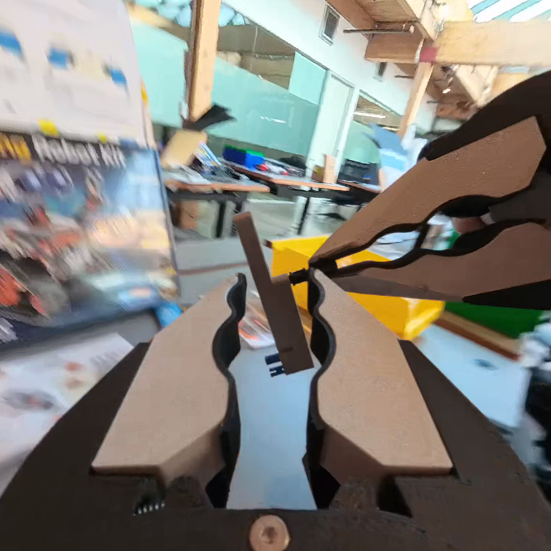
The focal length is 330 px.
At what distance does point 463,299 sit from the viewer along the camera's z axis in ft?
0.46

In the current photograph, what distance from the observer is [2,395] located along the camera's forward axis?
0.965ft

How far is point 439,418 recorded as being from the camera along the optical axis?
69 millimetres

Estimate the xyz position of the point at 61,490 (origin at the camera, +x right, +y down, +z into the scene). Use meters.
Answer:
(-0.038, 0.039, 0.057)

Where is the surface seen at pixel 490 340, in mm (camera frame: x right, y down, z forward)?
(465, 145, 700)

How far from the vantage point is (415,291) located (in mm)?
144

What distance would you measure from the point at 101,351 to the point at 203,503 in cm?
39.5

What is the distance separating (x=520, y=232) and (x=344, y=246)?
0.07 meters

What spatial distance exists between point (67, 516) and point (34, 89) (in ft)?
1.80

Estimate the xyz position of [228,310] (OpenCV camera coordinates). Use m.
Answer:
(-0.015, 0.012, 0.106)

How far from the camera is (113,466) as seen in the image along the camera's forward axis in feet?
0.20

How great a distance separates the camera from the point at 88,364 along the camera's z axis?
1.199ft

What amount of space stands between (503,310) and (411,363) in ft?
2.67

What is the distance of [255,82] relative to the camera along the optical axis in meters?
5.26

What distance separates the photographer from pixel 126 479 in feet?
0.19

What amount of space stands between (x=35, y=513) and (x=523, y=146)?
0.18 m

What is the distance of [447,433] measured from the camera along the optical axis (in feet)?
0.22

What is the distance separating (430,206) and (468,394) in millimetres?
459
